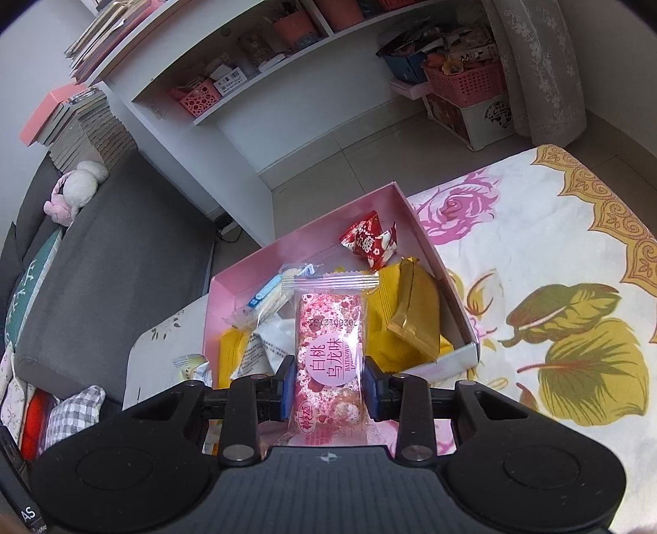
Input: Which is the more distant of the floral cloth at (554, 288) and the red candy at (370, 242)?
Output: The red candy.
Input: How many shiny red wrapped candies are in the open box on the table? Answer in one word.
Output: One
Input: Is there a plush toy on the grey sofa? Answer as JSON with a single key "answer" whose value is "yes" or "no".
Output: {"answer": "yes"}
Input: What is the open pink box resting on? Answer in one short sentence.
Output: The open pink box is resting on a table covered with a floral cloth.
